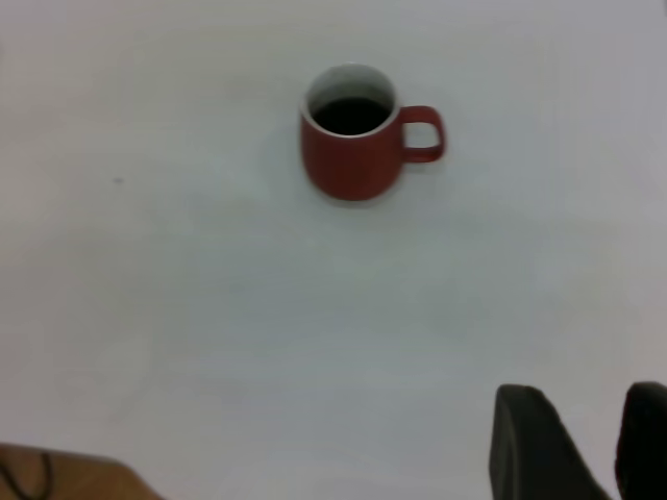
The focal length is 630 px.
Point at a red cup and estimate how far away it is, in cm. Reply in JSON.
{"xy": [355, 145], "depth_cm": 48.5}
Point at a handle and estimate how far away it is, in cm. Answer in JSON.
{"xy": [425, 135], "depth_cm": 59.4}
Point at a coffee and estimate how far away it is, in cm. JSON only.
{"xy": [352, 114], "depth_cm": 54.7}
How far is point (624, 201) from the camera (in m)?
0.553
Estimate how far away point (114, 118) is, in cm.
61.7
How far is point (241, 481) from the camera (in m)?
0.448
